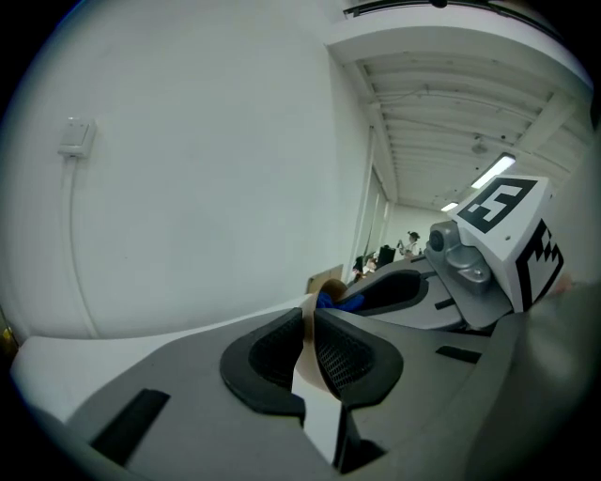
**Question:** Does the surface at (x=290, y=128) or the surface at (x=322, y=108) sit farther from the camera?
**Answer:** the surface at (x=322, y=108)

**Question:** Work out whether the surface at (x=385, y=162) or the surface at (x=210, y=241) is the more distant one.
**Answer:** the surface at (x=385, y=162)

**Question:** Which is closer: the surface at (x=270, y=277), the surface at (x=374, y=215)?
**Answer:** the surface at (x=270, y=277)

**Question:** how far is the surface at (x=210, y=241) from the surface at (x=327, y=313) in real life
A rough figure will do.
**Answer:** around 46 cm

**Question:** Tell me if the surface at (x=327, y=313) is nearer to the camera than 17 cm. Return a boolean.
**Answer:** true

